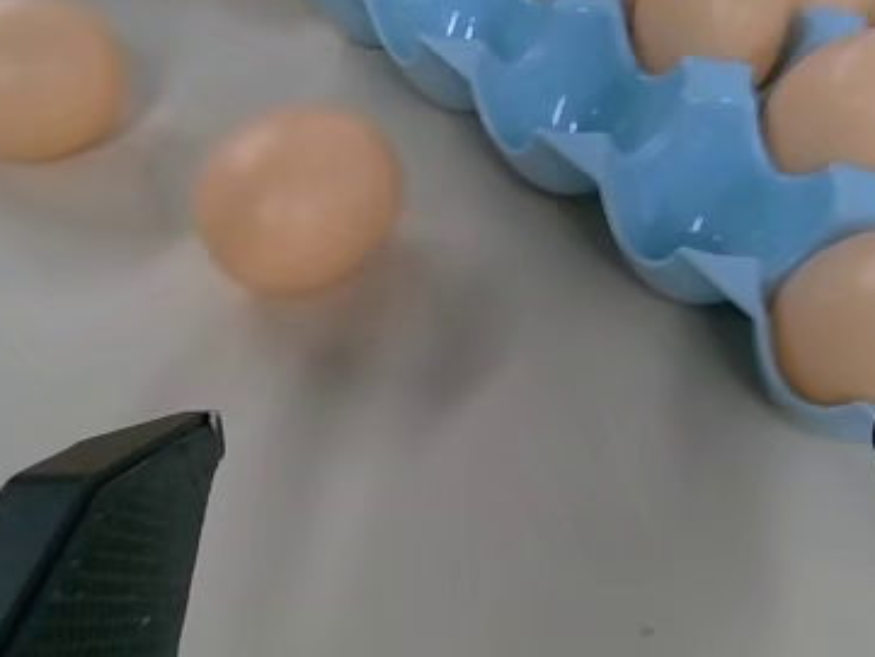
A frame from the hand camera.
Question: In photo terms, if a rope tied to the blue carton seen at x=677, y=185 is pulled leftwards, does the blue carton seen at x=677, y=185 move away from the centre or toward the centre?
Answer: toward the centre

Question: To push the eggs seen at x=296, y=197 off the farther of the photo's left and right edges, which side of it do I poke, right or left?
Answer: left

